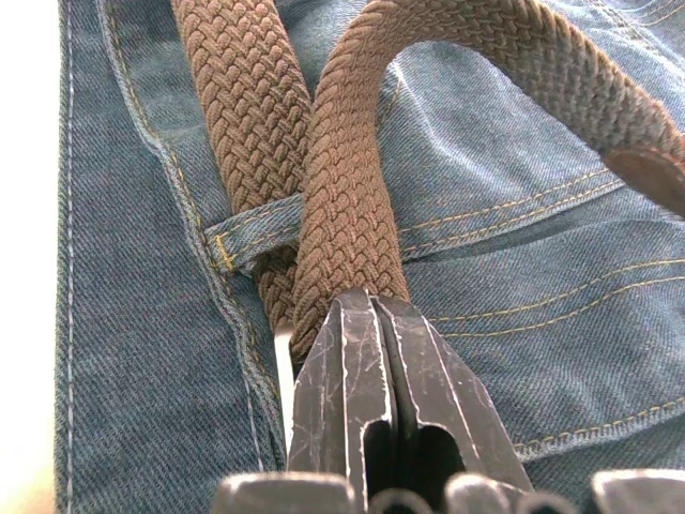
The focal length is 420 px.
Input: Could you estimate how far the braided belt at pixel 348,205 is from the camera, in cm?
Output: 10.0 centimetres
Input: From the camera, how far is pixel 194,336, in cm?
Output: 9.9 centimetres
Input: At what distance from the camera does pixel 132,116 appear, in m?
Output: 0.124 metres
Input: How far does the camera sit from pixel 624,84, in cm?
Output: 10.3 centimetres
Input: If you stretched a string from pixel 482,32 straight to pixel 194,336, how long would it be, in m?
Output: 0.103 metres
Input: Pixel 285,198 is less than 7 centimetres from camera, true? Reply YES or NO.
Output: NO
